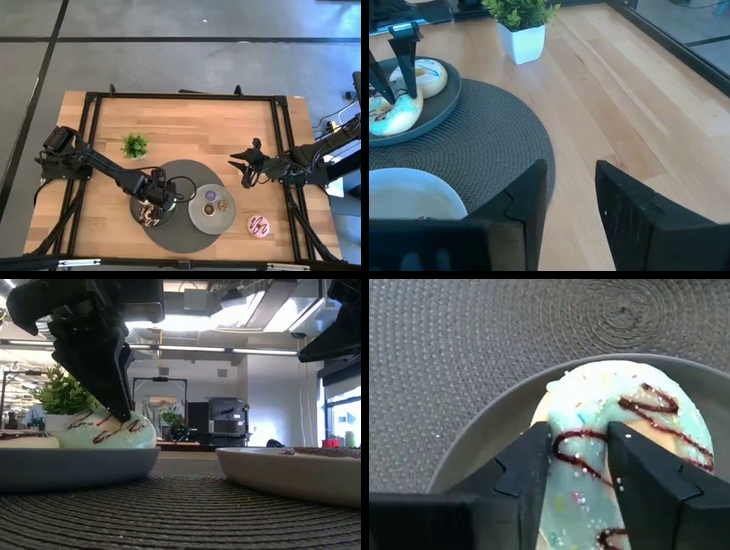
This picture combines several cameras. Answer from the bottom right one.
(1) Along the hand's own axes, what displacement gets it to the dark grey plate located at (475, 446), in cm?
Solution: left 4.6, down 2.9 and forward 4.1
